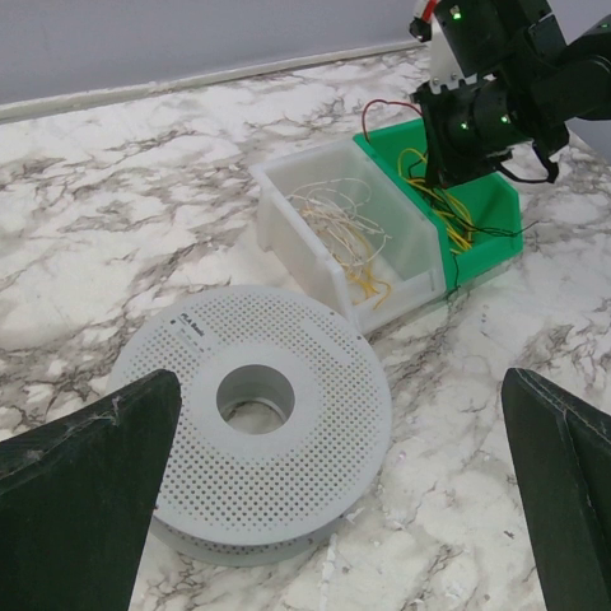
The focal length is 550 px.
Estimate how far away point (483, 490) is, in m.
0.463
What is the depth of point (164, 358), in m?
0.391
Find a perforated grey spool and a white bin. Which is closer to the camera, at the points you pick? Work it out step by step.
Perforated grey spool: pixel (255, 344), depth ≈ 41.4 cm
White bin: pixel (407, 260), depth ≈ 55.5 cm
Compare the depths: 41.4 < 55.5
Answer: perforated grey spool
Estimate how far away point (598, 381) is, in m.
0.561
